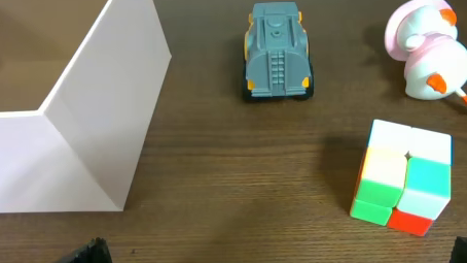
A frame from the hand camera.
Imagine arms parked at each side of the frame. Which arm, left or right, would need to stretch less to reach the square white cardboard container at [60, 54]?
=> left
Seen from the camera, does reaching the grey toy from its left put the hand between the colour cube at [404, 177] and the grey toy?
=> no
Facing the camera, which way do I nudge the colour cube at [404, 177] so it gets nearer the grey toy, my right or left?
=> right
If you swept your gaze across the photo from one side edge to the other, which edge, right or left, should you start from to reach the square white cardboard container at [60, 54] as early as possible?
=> left
